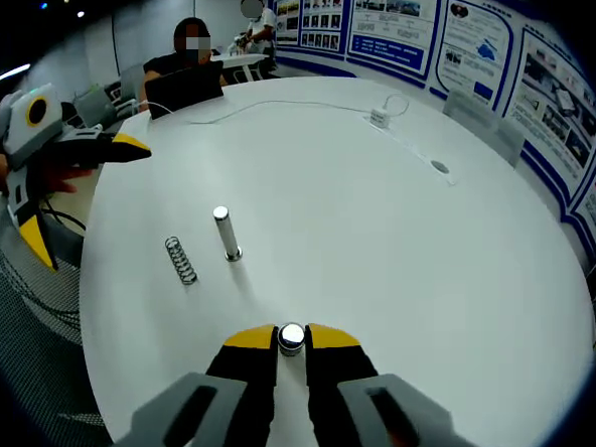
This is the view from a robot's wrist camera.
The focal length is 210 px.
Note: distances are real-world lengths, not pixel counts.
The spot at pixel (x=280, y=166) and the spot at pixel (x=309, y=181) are two inches apart.
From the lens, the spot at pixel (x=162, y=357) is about five inches away.
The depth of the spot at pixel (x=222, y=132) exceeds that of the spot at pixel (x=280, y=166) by three inches.
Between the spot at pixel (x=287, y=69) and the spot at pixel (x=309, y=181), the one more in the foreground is the spot at pixel (x=309, y=181).
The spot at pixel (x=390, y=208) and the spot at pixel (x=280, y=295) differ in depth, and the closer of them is the spot at pixel (x=280, y=295).
